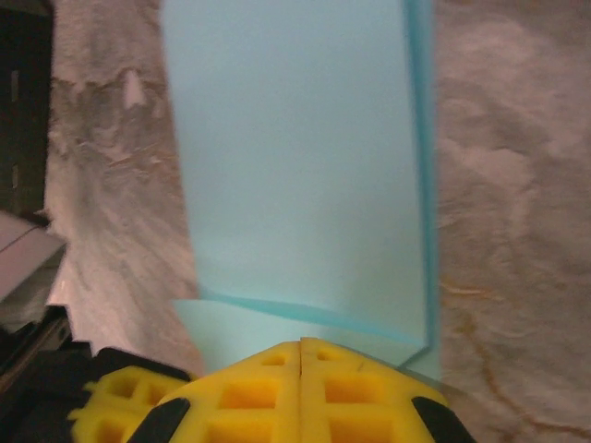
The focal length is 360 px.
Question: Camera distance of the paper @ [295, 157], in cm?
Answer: 10.5

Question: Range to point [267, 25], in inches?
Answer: 4.2

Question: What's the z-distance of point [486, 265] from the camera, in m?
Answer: 0.073

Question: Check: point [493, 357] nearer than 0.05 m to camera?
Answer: No.

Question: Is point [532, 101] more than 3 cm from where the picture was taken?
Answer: Yes.

